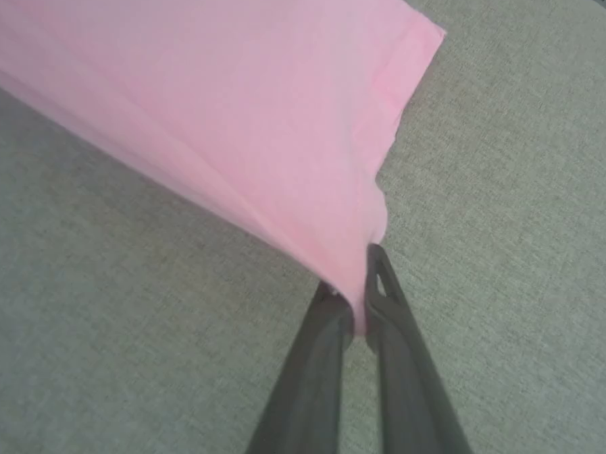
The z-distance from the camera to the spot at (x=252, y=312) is 0.136 meters.
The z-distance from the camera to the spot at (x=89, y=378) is 0.134 meters.
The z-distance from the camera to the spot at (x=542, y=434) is 0.127 meters.
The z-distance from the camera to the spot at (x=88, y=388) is 0.133 meters.
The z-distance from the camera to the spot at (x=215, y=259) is 0.141 meters.
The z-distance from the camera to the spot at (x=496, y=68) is 0.172 meters.
